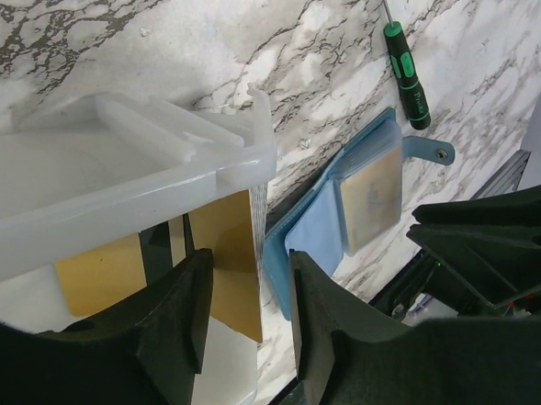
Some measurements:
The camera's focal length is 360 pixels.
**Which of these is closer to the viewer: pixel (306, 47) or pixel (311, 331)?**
pixel (311, 331)

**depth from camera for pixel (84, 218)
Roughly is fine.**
7 centimetres

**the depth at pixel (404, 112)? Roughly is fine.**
30 centimetres

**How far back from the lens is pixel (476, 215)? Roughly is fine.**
26 centimetres

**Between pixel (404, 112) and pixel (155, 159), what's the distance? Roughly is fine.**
25 centimetres

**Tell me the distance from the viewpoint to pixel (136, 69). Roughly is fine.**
14 centimetres

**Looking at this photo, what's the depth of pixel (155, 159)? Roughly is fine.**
10 centimetres

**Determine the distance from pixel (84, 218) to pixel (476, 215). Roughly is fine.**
27 centimetres

